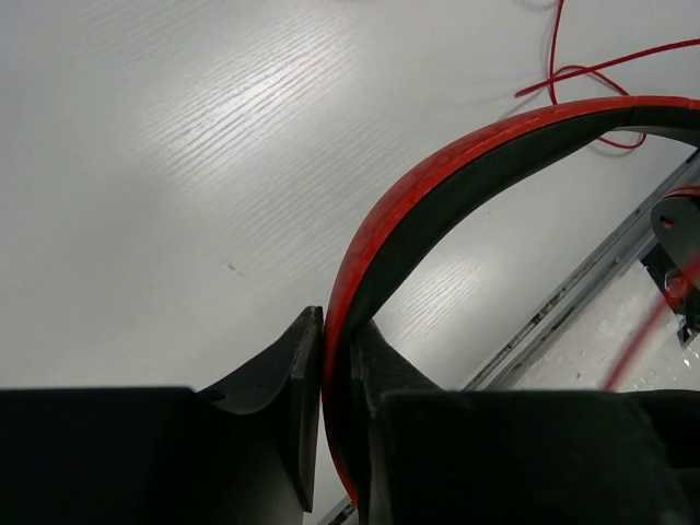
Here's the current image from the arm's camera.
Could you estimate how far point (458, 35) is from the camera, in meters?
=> 0.353 m
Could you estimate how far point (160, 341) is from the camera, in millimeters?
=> 286 mm
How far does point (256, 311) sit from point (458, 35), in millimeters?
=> 278 mm
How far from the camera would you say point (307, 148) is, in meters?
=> 0.317 m
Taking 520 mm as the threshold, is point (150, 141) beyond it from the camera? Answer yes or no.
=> no
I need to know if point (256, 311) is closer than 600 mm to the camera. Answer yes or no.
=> yes
